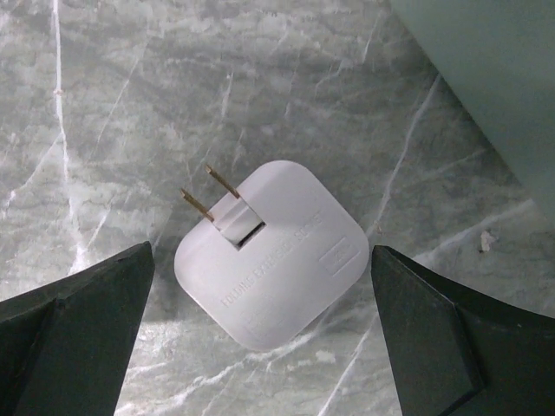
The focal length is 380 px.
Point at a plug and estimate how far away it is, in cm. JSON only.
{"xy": [273, 258], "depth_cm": 14.2}
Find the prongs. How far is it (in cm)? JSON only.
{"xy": [198, 204], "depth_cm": 15.0}
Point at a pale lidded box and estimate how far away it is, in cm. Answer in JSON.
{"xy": [537, 104], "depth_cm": 10.9}
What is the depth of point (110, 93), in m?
0.146
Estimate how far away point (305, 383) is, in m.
0.166
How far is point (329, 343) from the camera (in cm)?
16.4
